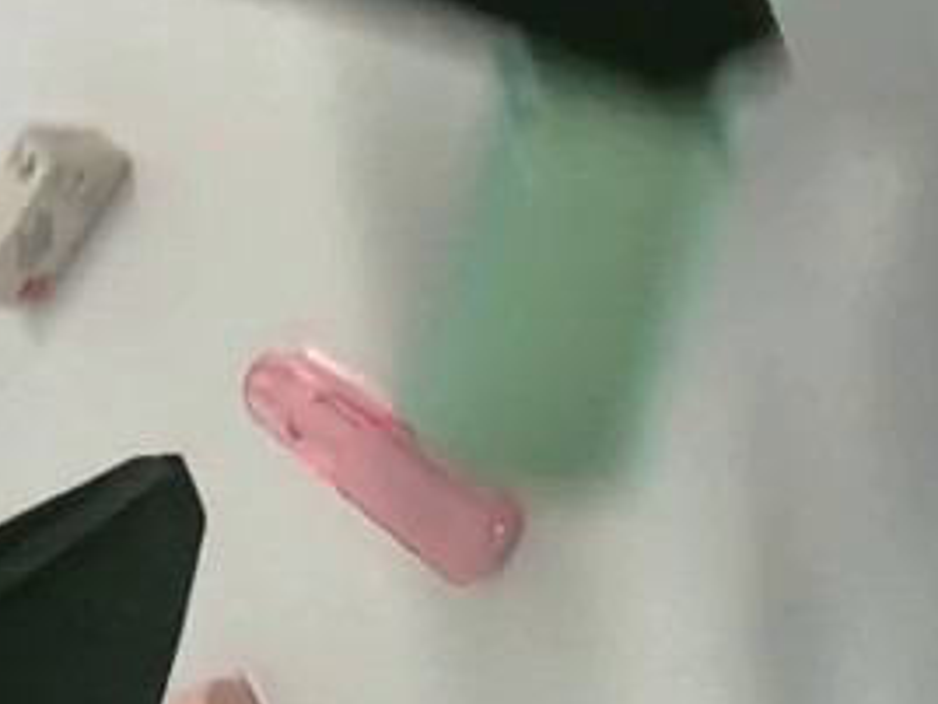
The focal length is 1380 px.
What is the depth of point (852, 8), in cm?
32.1
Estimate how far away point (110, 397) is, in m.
0.396
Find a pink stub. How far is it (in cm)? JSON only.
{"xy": [309, 404], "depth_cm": 36.5}
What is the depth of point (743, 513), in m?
0.340
